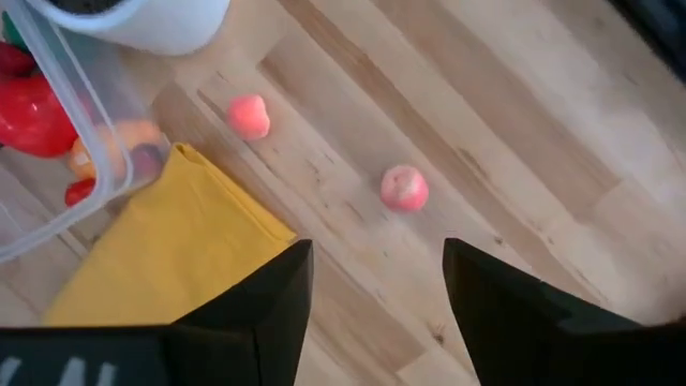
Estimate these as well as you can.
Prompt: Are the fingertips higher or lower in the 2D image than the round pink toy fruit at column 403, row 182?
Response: lower

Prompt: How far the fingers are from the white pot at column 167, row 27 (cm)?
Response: 20.1

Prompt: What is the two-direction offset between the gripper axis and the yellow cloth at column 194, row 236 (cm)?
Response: left 13.4; down 7.2

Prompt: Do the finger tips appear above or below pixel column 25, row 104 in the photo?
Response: below

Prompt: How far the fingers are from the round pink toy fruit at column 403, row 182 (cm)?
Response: 12.0

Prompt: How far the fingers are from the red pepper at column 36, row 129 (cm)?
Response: 26.4

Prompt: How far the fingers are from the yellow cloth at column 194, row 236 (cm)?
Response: 21.4

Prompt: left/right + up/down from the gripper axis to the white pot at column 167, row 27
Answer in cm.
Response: left 12.4; up 7.7

